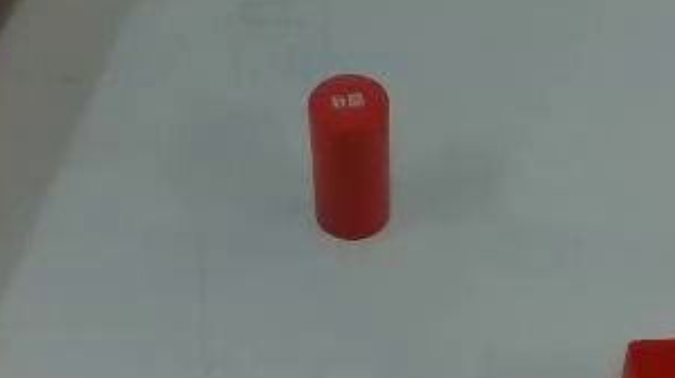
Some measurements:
Prompt: how wide would u say the red cylinder @ (349, 109) is
Response: 2.7 centimetres

Prompt: what is distance of the red cylinder @ (349, 109) to the camera
Response: 46.9 centimetres

